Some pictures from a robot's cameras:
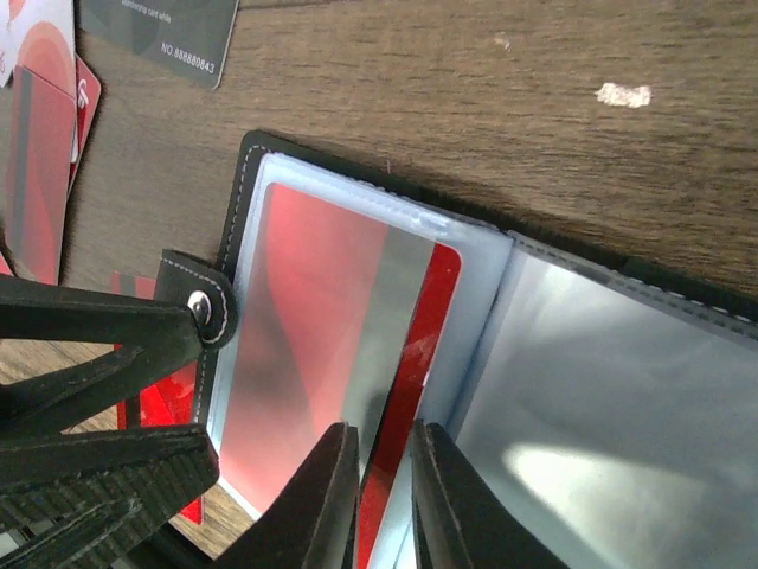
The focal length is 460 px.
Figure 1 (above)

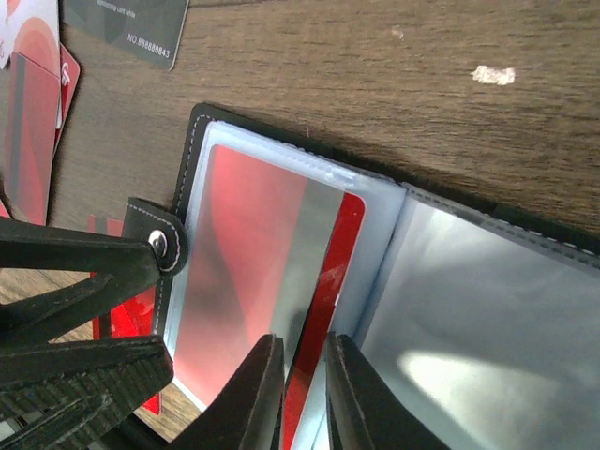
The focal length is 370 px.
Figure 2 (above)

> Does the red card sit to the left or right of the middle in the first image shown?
left
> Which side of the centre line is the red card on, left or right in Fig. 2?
left
